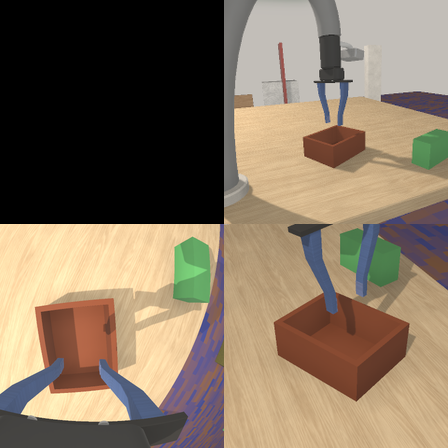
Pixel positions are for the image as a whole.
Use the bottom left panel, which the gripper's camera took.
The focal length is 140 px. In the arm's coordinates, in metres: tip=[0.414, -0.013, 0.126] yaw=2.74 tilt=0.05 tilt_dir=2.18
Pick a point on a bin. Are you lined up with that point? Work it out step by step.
Bin: at (78, 342)
Going straight down, the gripper lands at: (82, 345)
Offset right in the picture: about -0.006 m
Offset up in the picture: about 0.006 m
Picture right, in the arm's axes = (cos(yaw), sin(yaw)) = (cos(2.74), sin(2.74)) = (-0.920, 0.391)
Picture up, in the arm's axes = (-sin(yaw), cos(yaw)) = (-0.391, -0.920)
Move = offset right * picture right + offset up * picture up = -0.006 * (-0.920, 0.391) + 0.006 * (-0.391, -0.920) = (0.003, -0.008) m
Goal = tip + move = (0.414, -0.013) + (0.003, -0.008) = (0.417, -0.021) m
Length of the move = sqrt(0.003^2 + (-0.008)^2) = 0.009 m
Lined up (within 0.02 m)? 0.009 < 0.02, so yes
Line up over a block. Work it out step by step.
Block: at (192, 271)
Going straight down, the gripper lands at: (82, 345)
Offset right in the picture: about 0.177 m
Offset up in the picture: about 0.138 m
Picture right, in the arm's axes = (cos(yaw), sin(yaw)) = (cos(2.74), sin(2.74)) = (-0.920, 0.391)
Picture up, in the arm's axes = (-sin(yaw), cos(yaw)) = (-0.391, -0.920)
Move = offset right * picture right + offset up * picture up = 0.177 * (-0.920, 0.391) + 0.138 * (-0.391, -0.920) = (-0.217, -0.058) m
Goal = tip + move = (0.414, -0.013) + (-0.217, -0.058) = (0.197, -0.071) m
Length of the move = sqrt((-0.217)^2 + (-0.058)^2) = 0.225 m
Lined up before the move (within 0.02 m)? 0.225 >= 0.02, so no
